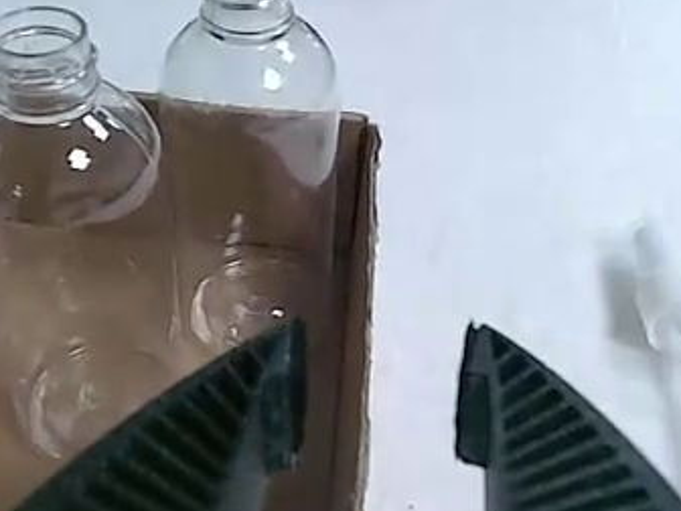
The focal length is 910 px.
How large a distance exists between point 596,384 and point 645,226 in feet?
0.255

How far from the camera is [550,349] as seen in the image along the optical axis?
28.6 cm

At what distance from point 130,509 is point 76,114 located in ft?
0.341

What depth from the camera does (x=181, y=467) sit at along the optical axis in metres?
0.105

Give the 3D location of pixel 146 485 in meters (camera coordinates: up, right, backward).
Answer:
(-0.025, -0.021, -0.102)

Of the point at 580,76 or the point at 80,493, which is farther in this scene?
the point at 580,76

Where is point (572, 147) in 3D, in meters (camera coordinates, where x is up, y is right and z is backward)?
(0.043, 0.093, -0.361)

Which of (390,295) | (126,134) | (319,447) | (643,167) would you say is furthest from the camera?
(643,167)

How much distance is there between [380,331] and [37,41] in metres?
0.147

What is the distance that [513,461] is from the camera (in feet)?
0.345

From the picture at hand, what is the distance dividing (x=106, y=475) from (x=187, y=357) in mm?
161

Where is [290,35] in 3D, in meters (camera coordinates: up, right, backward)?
(0.050, -0.011, -0.207)

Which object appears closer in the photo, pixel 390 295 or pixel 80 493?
pixel 80 493

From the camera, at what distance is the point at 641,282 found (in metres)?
0.311

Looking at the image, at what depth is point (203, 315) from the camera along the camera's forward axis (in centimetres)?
26.9

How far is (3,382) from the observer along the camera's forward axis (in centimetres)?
25.6

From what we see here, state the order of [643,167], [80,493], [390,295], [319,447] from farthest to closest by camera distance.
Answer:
[643,167]
[390,295]
[319,447]
[80,493]

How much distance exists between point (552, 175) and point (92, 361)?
0.615 ft

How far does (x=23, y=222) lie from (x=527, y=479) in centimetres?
12.5

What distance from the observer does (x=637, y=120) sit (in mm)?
375

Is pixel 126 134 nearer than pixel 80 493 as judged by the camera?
No

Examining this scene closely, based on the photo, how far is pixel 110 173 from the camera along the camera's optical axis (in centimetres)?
18.7

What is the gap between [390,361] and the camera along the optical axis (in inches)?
11.01
